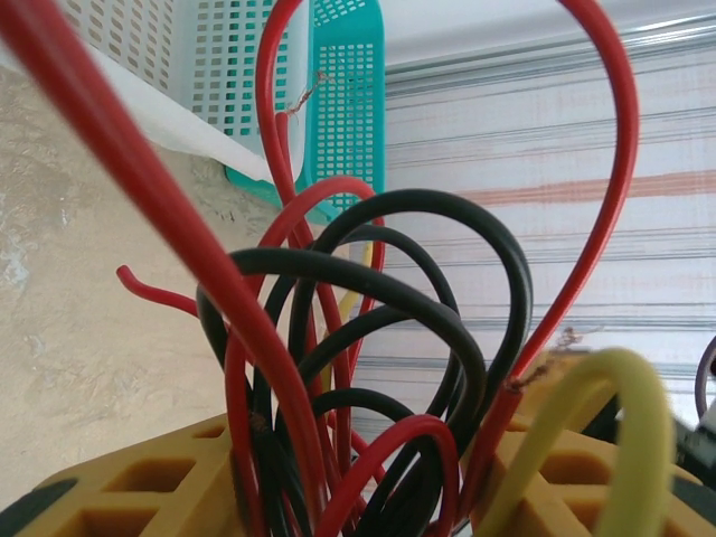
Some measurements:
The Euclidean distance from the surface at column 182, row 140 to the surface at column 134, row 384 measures 19.1 centimeters.
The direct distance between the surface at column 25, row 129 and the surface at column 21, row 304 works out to 10.0 centimeters.
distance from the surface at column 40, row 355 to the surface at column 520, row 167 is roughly 74.8 centimeters
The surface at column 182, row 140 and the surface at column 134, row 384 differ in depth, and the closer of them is the surface at column 182, row 140.
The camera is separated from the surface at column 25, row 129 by 24.7 centimeters.
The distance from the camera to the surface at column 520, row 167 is 77.7 centimeters.
